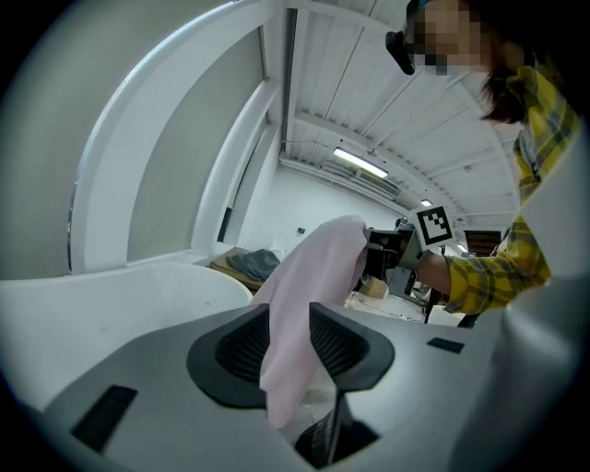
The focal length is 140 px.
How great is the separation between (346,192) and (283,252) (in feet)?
7.583

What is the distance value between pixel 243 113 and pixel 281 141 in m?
1.712

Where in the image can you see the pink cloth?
[304, 305]

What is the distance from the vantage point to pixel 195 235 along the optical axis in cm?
112.3

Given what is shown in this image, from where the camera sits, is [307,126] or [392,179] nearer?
[307,126]

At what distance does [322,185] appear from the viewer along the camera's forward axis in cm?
345.9

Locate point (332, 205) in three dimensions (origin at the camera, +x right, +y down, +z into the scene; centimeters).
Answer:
(109.0, -87.0, 350.7)

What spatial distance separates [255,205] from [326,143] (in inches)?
75.71

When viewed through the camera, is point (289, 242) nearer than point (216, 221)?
No

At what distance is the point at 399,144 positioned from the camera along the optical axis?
172.5 cm

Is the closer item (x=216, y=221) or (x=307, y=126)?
(x=216, y=221)

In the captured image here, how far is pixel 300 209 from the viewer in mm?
3451

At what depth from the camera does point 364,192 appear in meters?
3.204

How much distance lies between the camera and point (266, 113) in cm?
171.3

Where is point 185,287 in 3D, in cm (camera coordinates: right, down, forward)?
(-58.3, 27.3, 64.3)

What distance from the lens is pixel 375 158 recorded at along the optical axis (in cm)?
231.8

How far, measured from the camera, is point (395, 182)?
270.5cm

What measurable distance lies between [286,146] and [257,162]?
3.913 feet
